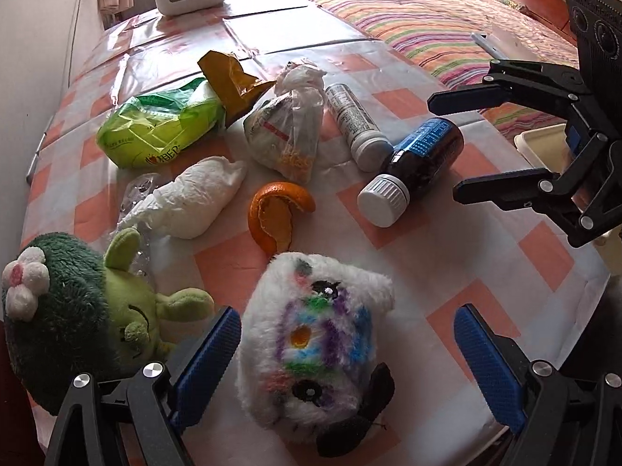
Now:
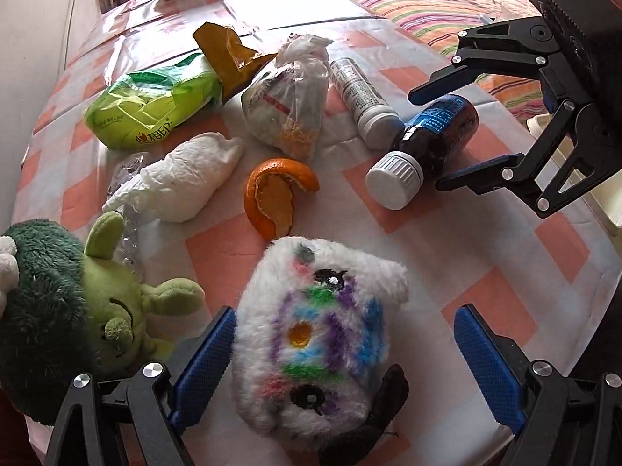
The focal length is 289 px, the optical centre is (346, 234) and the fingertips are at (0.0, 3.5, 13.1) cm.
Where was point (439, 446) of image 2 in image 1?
[428, 441]
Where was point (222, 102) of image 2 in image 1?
[225, 126]
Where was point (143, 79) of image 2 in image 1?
[150, 102]
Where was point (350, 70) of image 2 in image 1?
[344, 96]
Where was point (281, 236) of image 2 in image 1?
[282, 251]
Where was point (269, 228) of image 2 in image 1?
[271, 244]
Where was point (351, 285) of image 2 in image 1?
[344, 294]
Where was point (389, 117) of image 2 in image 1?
[379, 142]
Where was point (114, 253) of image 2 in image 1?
[131, 265]
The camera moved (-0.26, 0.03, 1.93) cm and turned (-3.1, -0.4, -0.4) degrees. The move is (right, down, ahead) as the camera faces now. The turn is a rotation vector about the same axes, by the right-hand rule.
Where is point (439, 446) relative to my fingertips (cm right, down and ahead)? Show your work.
Match in image 1: (428, 441)
Lens distortion: too large to triangulate
Depth by eye ≈ 12.0 cm
Right of the camera ≈ 5.1 cm
Down from the camera ≈ 11.6 cm
From the fingertips = (right, down, depth) − fingertips = (5.1, 11.6, 12.0) − (0.0, 3.5, 13.1) = (5.1, 8.1, -1.1) cm
Would the fingertips close on that exact spot? no
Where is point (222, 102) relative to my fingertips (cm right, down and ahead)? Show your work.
Match in image 1: (225, 126)
Lens distortion: too large to triangulate
Depth by eye ≈ 21.3 cm
Right of the camera ≈ -10.7 cm
Down from the camera ≈ -11.4 cm
From the fingertips = (right, down, depth) − fingertips = (-10.7, -11.4, 21.3) − (0.0, 3.5, 13.1) = (-10.7, -14.9, 8.2) cm
Would the fingertips close on that exact spot? no
